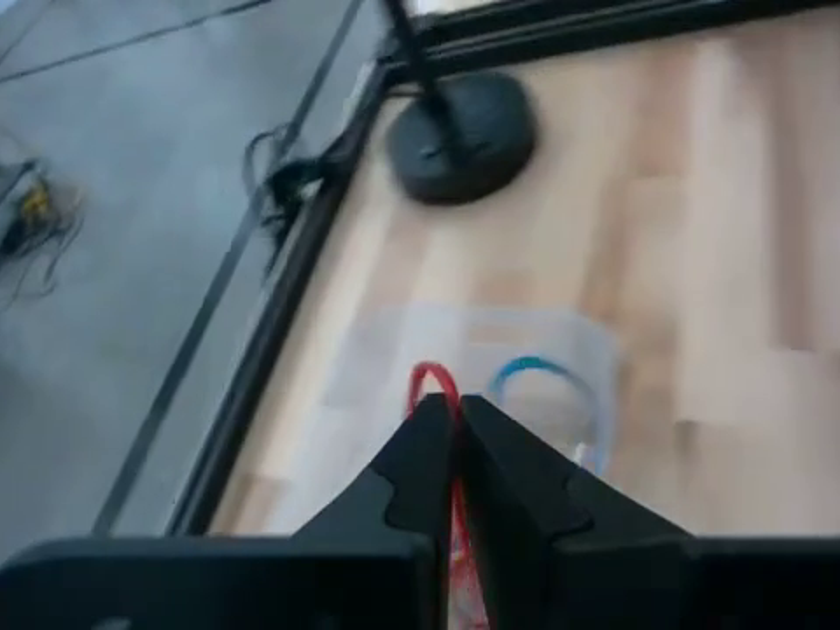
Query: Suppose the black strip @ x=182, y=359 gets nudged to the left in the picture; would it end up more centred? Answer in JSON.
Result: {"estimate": "no"}
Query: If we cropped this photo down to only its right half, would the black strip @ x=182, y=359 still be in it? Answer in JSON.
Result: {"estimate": "no"}
